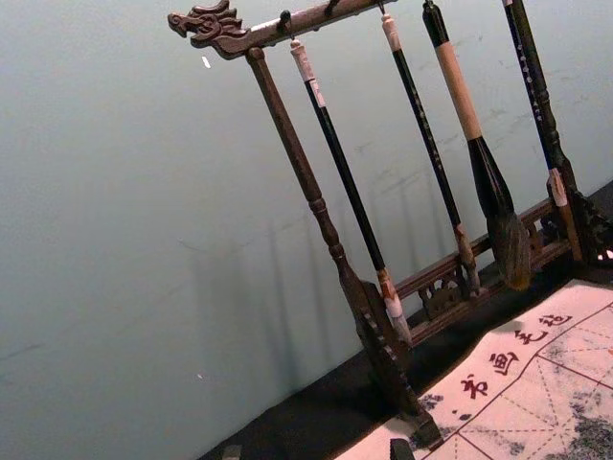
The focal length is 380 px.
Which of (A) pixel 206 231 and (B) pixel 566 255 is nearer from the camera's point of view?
(B) pixel 566 255

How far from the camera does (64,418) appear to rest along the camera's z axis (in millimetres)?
345

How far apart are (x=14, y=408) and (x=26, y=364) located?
4.0cm

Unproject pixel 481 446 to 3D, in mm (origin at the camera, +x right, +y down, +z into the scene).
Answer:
(94, 121, 203)

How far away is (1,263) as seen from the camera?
31.7 centimetres

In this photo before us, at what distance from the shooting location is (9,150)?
311mm

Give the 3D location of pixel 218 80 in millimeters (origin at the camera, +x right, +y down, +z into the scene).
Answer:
(-85, -136, 357)

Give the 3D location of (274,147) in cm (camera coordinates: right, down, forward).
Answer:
(-3.4, -7.9, 38.5)

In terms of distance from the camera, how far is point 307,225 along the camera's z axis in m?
0.405

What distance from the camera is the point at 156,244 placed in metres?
0.355

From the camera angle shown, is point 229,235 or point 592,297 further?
point 229,235

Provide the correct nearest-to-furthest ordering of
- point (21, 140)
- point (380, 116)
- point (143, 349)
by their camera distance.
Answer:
point (21, 140) < point (143, 349) < point (380, 116)

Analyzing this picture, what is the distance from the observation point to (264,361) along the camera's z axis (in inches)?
15.45

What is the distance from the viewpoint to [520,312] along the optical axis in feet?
0.919

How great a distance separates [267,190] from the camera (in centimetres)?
38.8

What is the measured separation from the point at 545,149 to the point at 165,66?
33.7 centimetres

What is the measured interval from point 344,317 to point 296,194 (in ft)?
0.470

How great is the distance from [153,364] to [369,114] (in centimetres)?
33.9

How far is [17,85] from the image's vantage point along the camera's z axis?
308mm

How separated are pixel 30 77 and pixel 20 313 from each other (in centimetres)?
20.2

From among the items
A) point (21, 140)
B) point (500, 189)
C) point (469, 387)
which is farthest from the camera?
point (21, 140)

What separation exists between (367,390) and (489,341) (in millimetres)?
100

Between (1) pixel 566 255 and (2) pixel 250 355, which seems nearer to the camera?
(1) pixel 566 255
